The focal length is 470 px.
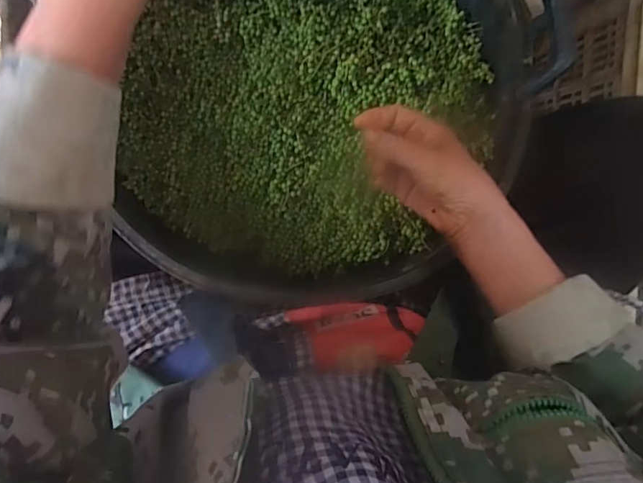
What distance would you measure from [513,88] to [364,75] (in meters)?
0.15

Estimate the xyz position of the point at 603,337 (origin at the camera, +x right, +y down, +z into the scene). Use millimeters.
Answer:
(195, 65, 339)

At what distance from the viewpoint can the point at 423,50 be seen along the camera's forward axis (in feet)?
1.68

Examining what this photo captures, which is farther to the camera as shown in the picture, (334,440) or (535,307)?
(535,307)

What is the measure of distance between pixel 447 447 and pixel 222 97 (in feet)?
1.27

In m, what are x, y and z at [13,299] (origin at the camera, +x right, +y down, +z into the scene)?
(-0.135, 0.025, 0.203)

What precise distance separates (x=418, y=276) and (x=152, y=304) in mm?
242

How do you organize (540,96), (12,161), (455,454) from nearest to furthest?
1. (12,161)
2. (455,454)
3. (540,96)

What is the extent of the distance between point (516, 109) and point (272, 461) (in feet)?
1.27

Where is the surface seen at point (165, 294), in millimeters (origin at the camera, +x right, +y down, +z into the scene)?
(-140, 46, 417)

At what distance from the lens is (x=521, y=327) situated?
13.89 inches

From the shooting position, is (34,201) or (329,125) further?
(329,125)

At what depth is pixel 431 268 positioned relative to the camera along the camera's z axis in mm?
429

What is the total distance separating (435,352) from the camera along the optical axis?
1.289 feet

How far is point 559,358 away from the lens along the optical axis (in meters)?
0.34

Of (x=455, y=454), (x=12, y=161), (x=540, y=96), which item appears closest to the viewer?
(x=12, y=161)

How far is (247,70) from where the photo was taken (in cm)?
48.8

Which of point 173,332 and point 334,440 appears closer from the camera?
point 334,440

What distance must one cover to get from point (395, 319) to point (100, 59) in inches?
11.87

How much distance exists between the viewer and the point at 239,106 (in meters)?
0.48

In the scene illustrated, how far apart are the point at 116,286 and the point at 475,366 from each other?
0.31 meters

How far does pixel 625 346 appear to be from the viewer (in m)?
0.33

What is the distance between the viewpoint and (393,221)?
1.530ft
